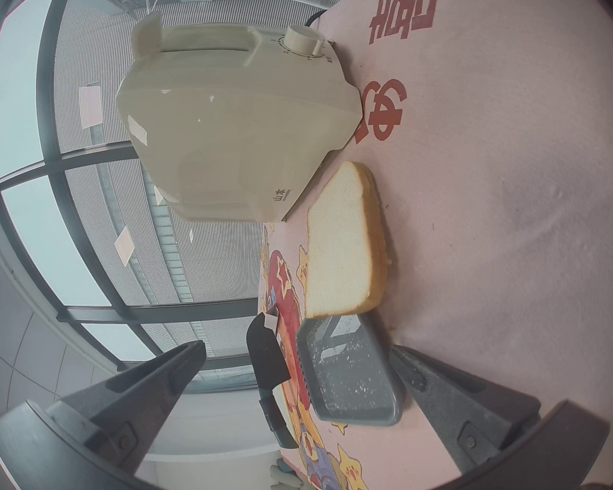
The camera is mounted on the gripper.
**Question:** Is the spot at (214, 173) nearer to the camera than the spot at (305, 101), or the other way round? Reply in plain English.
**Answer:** Comparing the spot at (305, 101) and the spot at (214, 173), the smaller distance from the camera belongs to the spot at (305, 101).

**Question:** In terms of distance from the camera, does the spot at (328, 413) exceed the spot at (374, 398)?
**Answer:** yes

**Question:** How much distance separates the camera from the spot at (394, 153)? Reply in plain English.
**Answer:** Measured from the camera, the spot at (394, 153) is 3.7 inches away.

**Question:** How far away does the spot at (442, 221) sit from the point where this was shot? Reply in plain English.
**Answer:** The camera is separated from the spot at (442, 221) by 2.8 inches.

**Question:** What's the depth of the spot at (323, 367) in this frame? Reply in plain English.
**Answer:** The z-distance from the camera to the spot at (323, 367) is 7.1 inches.

